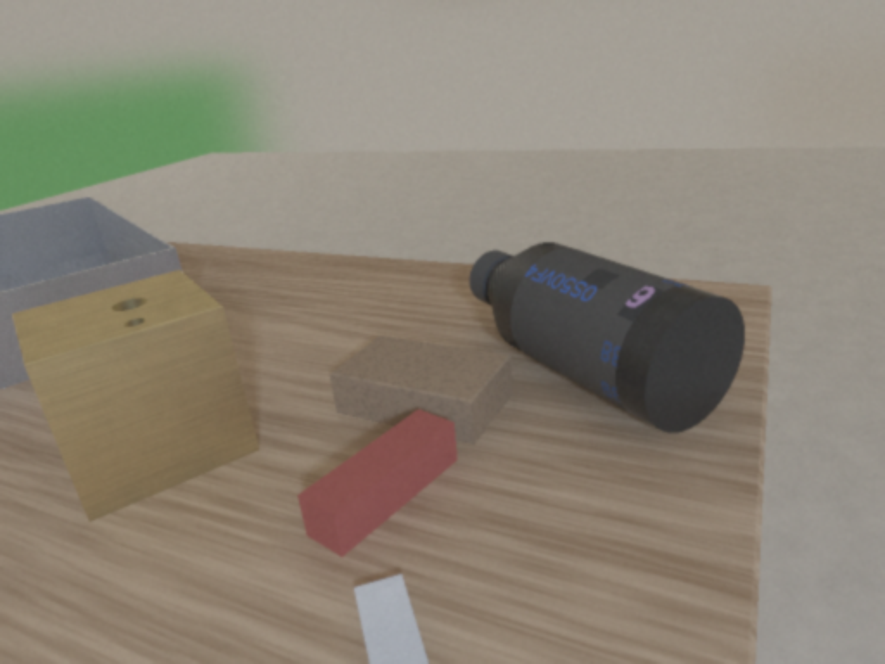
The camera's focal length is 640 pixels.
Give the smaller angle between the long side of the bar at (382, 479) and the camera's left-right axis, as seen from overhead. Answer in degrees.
51

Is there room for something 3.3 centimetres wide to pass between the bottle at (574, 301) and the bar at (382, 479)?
Yes

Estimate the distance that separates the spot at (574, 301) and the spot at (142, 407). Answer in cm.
17.5

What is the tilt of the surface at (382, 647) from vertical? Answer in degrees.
90

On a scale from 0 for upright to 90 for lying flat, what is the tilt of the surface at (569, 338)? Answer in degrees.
12

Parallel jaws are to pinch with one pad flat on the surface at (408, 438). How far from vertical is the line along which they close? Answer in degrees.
0

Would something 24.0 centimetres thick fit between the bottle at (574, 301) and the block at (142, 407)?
No

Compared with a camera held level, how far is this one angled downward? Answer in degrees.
25

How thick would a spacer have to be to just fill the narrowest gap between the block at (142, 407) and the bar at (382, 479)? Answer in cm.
5.8

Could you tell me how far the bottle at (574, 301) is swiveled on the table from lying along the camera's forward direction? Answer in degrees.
29

